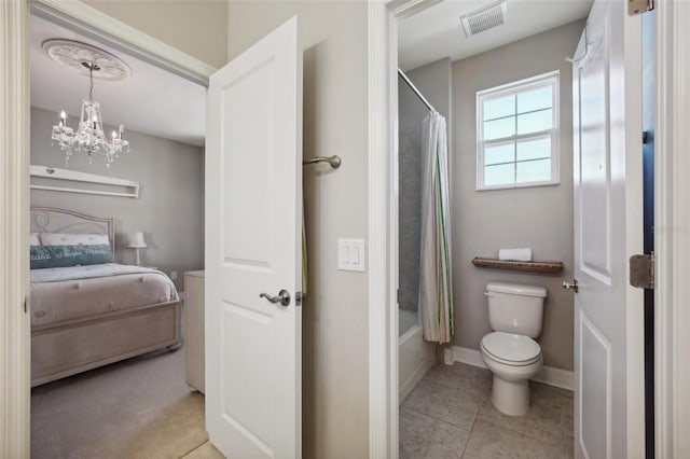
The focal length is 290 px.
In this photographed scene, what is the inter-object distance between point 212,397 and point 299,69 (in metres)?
1.68

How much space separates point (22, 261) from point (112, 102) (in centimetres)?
340

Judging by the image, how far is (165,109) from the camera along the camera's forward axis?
3.71 meters

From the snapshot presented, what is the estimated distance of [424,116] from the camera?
2.43 m

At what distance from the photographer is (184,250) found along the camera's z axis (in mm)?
5285

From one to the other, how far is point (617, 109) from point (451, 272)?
183cm

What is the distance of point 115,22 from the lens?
123cm

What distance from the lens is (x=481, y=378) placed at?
90.0 inches

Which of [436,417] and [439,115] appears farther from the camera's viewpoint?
[439,115]

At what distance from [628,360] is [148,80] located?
3988mm

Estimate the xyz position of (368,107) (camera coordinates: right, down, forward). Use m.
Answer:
(0.09, -0.48, 1.13)

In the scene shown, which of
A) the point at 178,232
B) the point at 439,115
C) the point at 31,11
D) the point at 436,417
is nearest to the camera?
the point at 31,11

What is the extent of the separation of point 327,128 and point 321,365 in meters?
1.05

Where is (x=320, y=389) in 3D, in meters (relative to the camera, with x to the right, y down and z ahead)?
(-0.11, 0.71, 1.29)

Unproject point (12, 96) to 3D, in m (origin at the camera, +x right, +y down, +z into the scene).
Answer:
(-1.16, -0.46, 1.01)

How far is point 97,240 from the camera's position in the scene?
3988 millimetres

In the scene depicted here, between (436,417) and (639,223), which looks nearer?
(639,223)

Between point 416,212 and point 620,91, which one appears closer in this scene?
point 620,91

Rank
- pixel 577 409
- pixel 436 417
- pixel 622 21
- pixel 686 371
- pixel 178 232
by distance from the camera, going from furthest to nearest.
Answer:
pixel 178 232 > pixel 436 417 > pixel 577 409 > pixel 622 21 > pixel 686 371

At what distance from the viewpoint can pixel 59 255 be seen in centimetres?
343

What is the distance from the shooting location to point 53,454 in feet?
5.14

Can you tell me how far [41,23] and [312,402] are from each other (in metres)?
3.10

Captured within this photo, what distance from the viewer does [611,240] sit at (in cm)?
93
